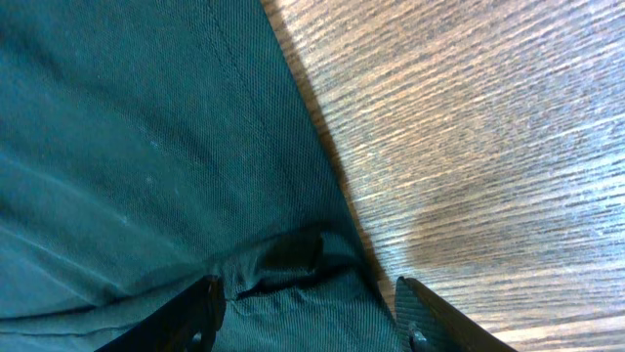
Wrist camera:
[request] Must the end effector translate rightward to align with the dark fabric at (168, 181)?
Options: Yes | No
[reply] No
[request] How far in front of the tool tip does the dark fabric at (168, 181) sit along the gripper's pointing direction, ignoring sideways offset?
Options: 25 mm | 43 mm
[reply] 43 mm
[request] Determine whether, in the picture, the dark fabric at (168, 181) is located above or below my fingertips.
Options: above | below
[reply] above
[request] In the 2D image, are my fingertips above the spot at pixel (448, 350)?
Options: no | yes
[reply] yes
